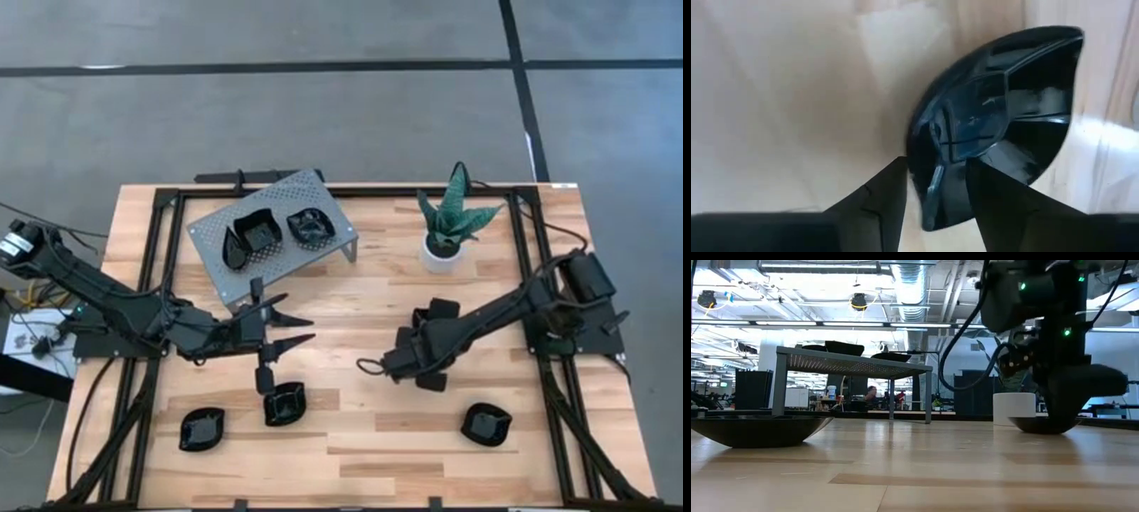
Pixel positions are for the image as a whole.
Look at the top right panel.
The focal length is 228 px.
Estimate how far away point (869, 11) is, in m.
0.086
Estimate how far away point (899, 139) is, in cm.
10.9
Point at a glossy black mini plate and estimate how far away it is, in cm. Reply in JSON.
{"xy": [998, 105], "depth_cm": 10.5}
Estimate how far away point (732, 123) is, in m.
0.084
